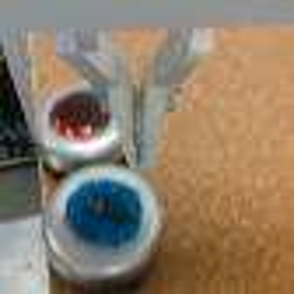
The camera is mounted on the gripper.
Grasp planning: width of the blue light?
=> 3.8 centimetres
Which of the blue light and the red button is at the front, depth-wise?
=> the blue light
